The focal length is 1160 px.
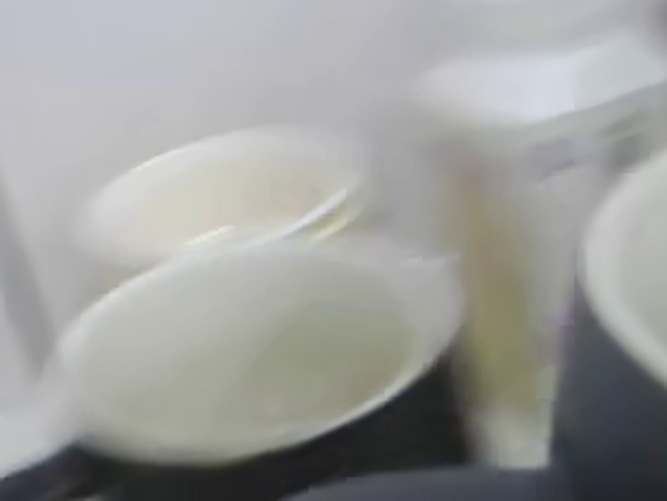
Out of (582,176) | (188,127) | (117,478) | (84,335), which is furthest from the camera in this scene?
(188,127)

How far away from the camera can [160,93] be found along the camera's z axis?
1.173 feet

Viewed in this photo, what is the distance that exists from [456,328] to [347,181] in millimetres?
80

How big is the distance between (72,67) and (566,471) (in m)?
0.276

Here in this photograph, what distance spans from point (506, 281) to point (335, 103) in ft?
0.350

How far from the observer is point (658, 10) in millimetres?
436

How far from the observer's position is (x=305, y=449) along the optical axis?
19.8 centimetres

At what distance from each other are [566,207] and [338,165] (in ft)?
0.188

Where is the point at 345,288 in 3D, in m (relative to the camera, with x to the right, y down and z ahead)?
(0.002, 0.008, 0.250)

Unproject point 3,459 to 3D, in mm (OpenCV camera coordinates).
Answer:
(-102, 65, 350)

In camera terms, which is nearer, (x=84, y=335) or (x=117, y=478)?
(x=117, y=478)

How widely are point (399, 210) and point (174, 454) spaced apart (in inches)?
8.84

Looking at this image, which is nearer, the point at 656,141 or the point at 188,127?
the point at 656,141

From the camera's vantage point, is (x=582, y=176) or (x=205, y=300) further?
(x=582, y=176)

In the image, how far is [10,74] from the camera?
1.093ft

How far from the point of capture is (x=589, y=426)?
87 mm

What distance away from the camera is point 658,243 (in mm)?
110

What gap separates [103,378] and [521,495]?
16.3 cm

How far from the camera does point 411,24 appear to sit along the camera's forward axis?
39.3cm

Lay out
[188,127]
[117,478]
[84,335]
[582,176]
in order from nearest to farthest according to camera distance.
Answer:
1. [117,478]
2. [84,335]
3. [582,176]
4. [188,127]

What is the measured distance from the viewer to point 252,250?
0.857 feet

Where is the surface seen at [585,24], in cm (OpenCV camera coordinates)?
(6.0, -5.4, 29.8)

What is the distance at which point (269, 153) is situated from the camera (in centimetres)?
32.4
